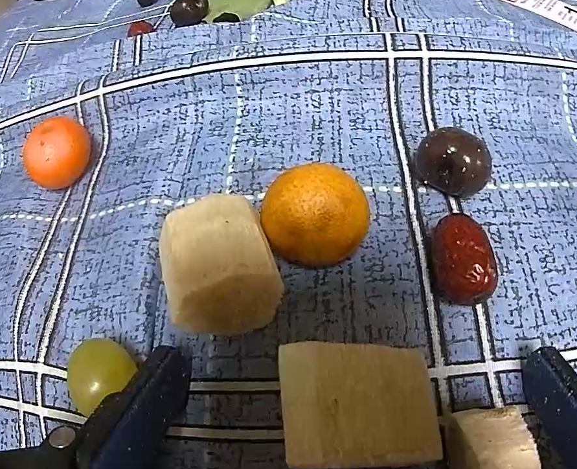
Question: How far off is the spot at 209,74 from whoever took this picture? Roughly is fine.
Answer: 17 cm, roughly.

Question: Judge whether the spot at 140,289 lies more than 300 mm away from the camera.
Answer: No.

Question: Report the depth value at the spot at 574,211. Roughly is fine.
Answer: 13 cm or so.

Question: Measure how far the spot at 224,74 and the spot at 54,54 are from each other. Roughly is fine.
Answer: Somewhere around 20 cm.

